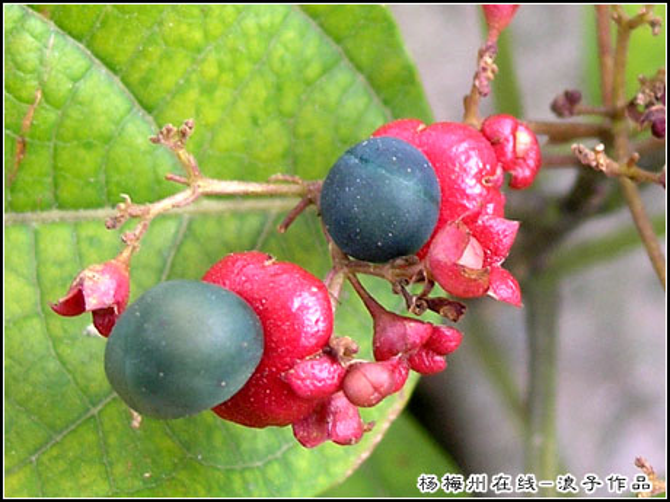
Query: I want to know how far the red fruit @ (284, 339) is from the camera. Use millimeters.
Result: I'd estimate 79mm.
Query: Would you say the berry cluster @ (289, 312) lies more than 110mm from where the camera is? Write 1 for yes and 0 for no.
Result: 0
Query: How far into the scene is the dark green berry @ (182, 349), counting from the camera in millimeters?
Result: It's 73mm away.
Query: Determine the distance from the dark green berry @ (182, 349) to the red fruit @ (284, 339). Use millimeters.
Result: ~8mm
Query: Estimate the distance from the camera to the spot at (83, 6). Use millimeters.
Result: It's roughly 93mm from the lens.
